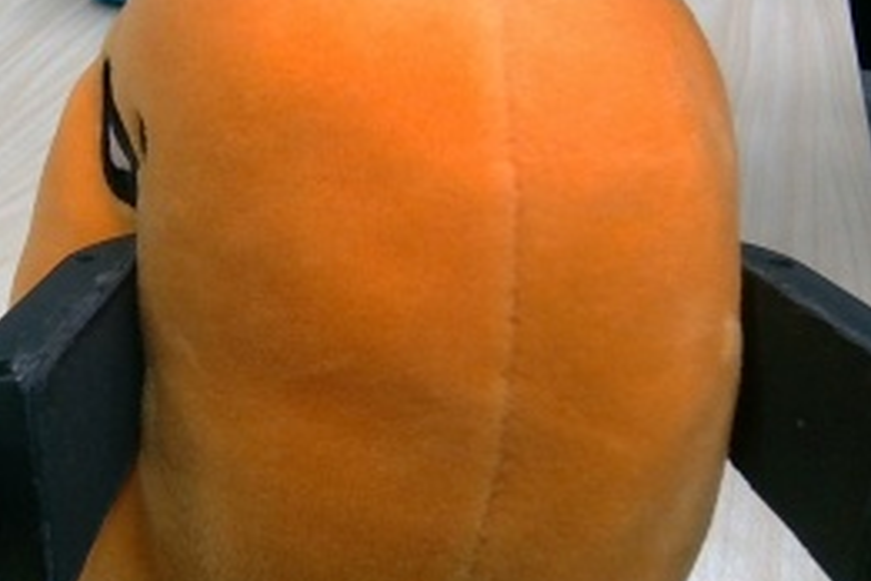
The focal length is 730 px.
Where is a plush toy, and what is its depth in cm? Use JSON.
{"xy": [395, 131], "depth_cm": 6.0}
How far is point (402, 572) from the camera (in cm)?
6.6
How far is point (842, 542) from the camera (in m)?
0.069
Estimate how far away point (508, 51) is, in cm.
6.2
